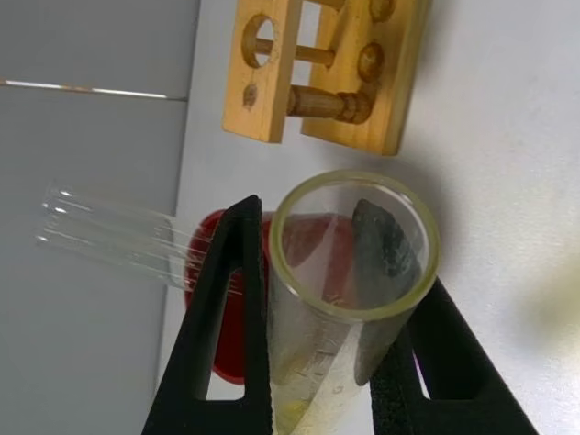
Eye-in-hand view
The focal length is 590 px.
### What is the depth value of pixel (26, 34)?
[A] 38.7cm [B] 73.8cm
A

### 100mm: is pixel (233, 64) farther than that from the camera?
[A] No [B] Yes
B

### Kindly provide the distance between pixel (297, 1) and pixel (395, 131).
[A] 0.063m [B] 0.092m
B

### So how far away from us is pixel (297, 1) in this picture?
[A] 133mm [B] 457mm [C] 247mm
C

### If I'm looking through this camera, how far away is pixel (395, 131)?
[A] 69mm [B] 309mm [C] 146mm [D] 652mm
B

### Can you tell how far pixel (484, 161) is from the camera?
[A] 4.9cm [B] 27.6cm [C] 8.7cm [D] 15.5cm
B

